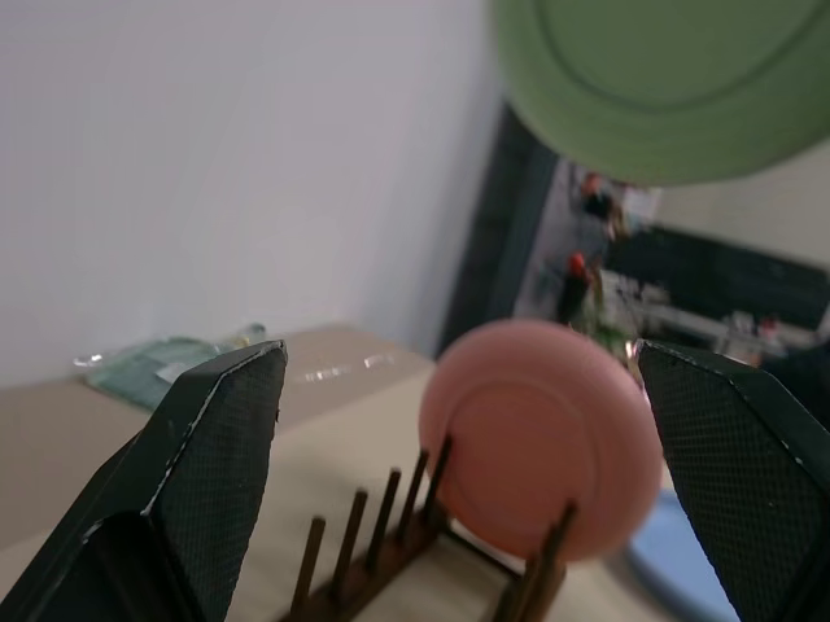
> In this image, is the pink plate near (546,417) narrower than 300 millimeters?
Yes.
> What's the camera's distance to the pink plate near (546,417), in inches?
Approx. 14.1 inches.
